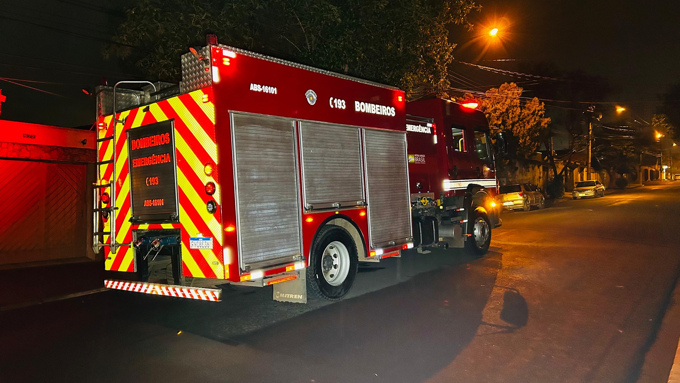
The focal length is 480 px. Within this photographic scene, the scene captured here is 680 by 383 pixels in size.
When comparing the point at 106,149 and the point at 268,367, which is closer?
the point at 268,367

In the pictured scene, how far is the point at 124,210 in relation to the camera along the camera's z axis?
686 cm

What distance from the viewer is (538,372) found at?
4.45 meters

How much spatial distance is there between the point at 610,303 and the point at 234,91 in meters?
5.86

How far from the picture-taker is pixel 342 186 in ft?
23.4

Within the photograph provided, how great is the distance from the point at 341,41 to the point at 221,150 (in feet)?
21.4

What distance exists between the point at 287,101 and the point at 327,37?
5.63m

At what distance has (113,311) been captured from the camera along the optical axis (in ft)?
24.1

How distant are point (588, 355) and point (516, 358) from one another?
2.47 feet

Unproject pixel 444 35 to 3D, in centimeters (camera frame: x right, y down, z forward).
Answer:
(296, -442, 1367)

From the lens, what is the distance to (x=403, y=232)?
830cm

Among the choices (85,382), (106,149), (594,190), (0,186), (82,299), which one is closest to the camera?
(85,382)

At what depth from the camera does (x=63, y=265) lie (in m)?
12.1

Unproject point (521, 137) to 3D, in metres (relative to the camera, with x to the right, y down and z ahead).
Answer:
(12.86, -3.85, 34.16)

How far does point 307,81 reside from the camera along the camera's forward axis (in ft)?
22.0

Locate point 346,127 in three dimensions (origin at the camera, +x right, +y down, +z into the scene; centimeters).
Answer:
(11, -97, 735)

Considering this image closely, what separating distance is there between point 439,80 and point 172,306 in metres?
10.4

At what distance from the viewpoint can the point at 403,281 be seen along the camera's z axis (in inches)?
342

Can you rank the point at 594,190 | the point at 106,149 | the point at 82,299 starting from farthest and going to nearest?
the point at 594,190 > the point at 82,299 > the point at 106,149

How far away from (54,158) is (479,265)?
1056cm

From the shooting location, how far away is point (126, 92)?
7.11 m

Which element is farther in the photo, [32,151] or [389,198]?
[32,151]

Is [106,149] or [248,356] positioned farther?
[106,149]
